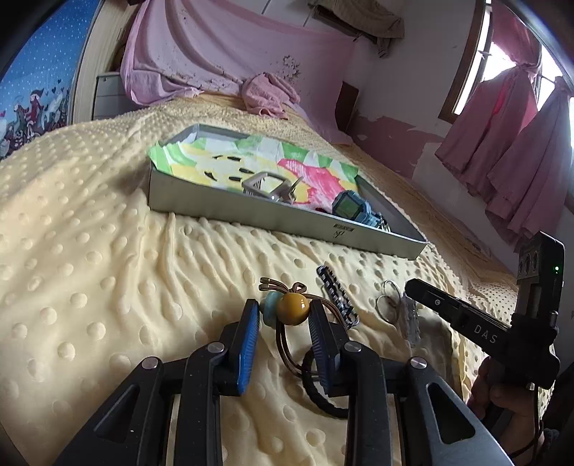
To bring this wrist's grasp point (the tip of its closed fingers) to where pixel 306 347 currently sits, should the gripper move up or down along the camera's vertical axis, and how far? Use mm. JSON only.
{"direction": "down", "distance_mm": 26}

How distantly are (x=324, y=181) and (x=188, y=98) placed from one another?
3.149 ft

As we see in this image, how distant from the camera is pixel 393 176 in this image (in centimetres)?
109.4

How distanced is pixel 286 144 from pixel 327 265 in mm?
290

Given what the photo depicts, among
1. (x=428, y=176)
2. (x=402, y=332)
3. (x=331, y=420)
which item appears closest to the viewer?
(x=331, y=420)

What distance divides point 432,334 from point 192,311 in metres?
0.206

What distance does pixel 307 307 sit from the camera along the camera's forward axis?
0.366 feet

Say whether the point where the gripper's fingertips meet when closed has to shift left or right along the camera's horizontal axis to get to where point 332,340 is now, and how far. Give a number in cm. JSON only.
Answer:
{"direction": "right", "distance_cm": 2.0}

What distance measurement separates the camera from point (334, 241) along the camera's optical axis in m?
0.222

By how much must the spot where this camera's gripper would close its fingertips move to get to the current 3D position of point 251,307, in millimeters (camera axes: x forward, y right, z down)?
(-22, -16, -5)

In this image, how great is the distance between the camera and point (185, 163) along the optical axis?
23.5 cm

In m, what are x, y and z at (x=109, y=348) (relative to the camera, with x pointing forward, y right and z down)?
(0.071, -0.081, 0.046)

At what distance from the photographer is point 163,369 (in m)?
0.063

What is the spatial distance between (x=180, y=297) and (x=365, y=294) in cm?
14.8

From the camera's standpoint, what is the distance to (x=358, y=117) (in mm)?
1578

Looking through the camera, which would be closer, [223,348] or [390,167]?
[223,348]

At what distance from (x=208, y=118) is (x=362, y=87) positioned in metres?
1.742

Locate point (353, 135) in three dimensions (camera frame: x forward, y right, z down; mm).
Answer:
(1649, 598, -978)

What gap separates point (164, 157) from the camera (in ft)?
0.588

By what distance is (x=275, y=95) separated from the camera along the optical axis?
1.040 metres

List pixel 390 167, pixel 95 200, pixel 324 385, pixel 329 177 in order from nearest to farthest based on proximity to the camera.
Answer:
pixel 324 385 → pixel 95 200 → pixel 329 177 → pixel 390 167

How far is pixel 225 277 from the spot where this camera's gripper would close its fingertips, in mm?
41

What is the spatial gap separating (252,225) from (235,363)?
13.6cm

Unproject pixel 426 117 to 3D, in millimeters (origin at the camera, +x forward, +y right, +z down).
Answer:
(980, 895, -832)

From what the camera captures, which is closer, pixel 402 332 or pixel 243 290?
pixel 243 290

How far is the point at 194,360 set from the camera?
67 mm

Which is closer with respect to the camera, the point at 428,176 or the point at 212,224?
the point at 212,224
